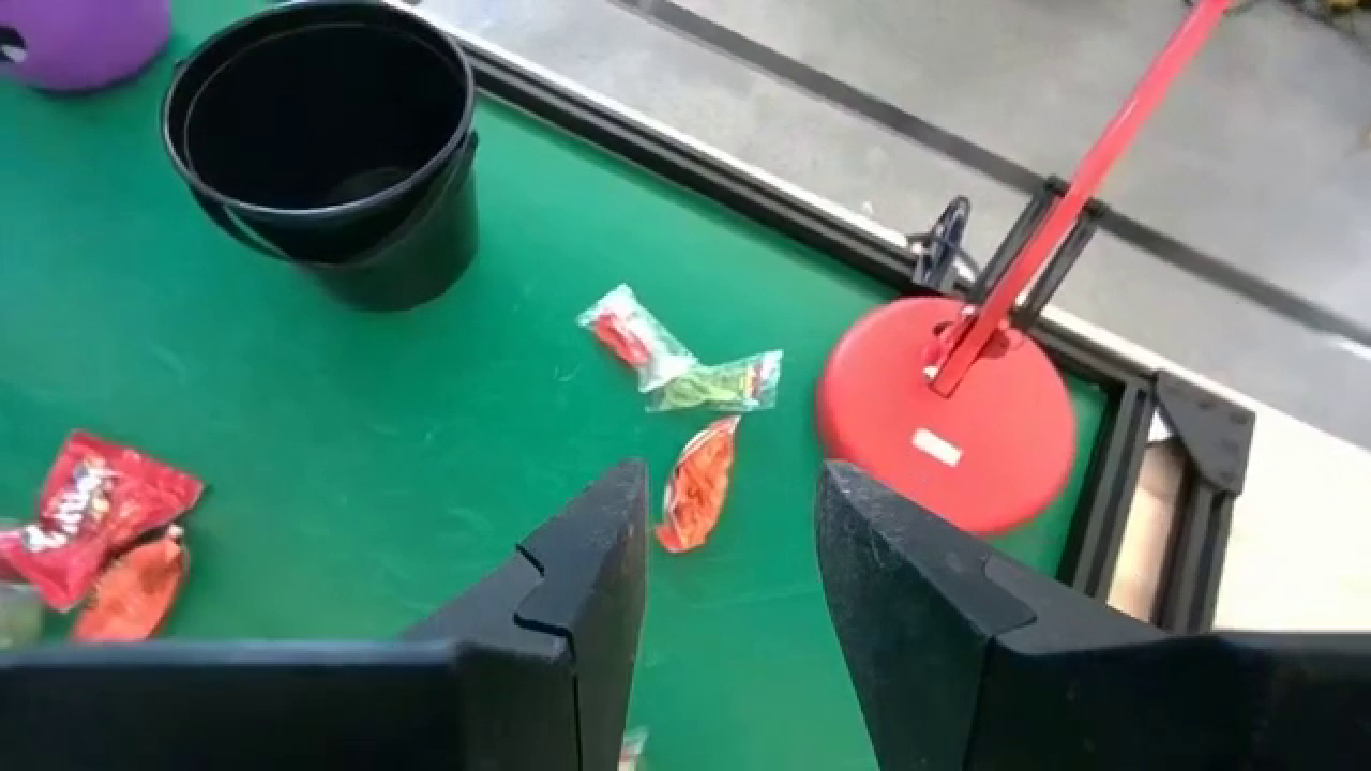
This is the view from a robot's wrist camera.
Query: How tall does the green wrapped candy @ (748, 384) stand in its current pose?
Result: roughly 0.018 meters
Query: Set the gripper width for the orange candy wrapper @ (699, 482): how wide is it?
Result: roughly 0.032 meters
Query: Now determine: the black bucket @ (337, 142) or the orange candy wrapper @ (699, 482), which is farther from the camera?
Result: the black bucket
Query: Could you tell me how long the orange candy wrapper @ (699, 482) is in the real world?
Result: roughly 0.074 meters
